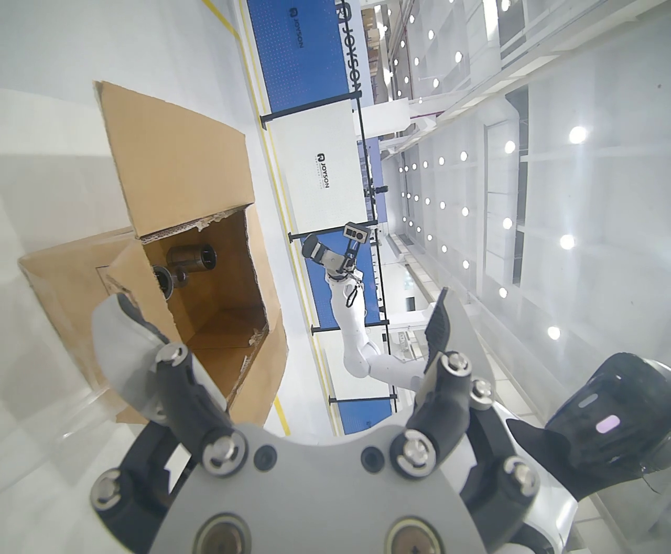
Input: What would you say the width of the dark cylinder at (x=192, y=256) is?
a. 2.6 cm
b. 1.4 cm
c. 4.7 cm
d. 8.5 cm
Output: c. 4.7 cm
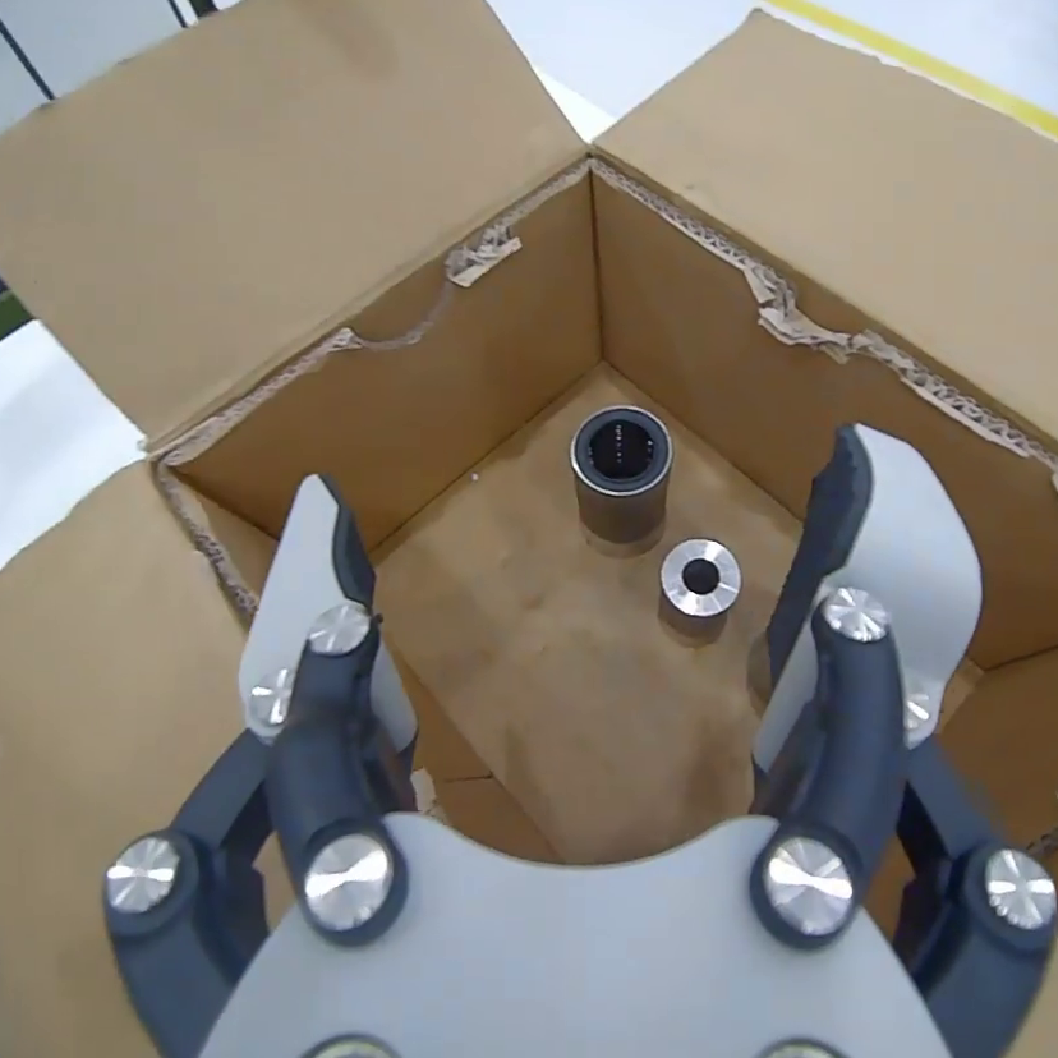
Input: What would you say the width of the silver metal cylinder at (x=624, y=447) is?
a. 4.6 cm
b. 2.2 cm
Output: a. 4.6 cm
